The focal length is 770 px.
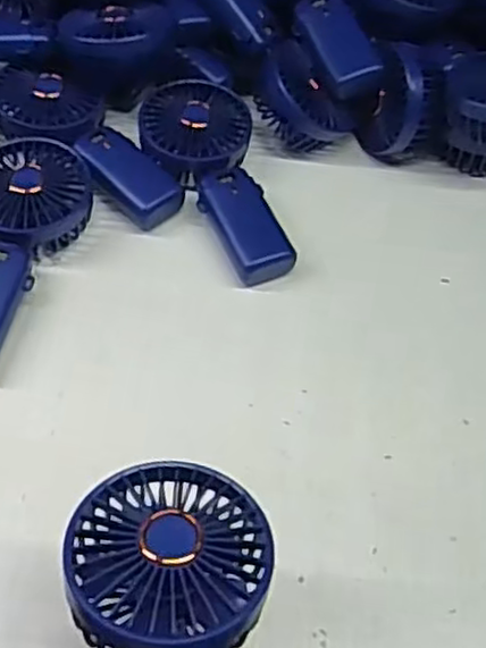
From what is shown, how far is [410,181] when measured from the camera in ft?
2.102

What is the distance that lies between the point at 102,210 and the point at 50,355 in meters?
0.132

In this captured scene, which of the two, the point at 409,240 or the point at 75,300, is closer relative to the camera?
the point at 75,300

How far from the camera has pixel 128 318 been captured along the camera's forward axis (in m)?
0.528

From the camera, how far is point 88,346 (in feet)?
1.687

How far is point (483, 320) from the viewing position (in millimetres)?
557

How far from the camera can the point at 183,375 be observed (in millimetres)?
506

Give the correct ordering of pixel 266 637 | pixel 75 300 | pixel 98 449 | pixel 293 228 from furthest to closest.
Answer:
pixel 293 228 → pixel 75 300 → pixel 98 449 → pixel 266 637

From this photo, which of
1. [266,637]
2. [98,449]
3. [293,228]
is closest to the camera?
[266,637]

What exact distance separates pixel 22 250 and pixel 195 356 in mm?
140

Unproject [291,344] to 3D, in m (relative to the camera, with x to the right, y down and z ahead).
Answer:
(0.033, 0.014, 0.530)

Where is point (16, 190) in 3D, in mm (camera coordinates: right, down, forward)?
(-159, -94, 536)

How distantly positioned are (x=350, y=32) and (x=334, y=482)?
355 millimetres

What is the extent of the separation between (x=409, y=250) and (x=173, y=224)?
7.22 inches

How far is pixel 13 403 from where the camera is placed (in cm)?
49.2

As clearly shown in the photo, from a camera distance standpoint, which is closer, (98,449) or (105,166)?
(98,449)

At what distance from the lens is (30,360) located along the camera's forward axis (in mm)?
510

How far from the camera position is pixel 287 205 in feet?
1.984

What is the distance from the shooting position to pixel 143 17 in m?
0.591

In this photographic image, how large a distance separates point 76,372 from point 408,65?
1.116ft

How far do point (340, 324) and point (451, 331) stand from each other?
0.079m

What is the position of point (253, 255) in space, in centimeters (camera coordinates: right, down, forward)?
(0.8, -4.8, 53.9)

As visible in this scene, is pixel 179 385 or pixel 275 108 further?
pixel 275 108
